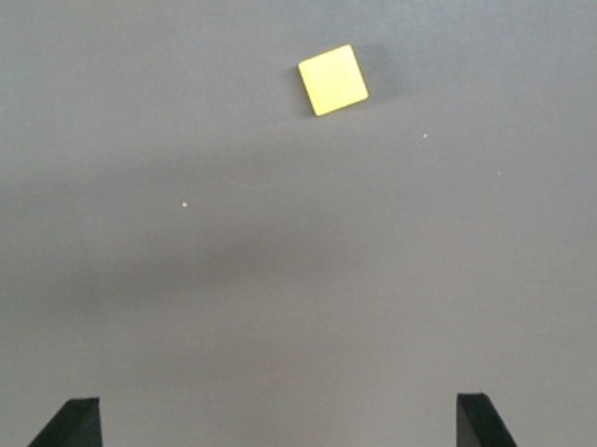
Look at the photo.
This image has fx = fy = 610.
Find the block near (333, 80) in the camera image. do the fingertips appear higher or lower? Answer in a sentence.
In the camera image, the fingertips appear lower than the block near (333, 80).
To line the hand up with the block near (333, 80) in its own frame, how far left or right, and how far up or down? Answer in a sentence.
Move the gripper 2.7 centimetres right and 11.0 centimetres up.
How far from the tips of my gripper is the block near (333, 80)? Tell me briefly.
Distance from the fingertips to the block near (333, 80): 39.9 centimetres.
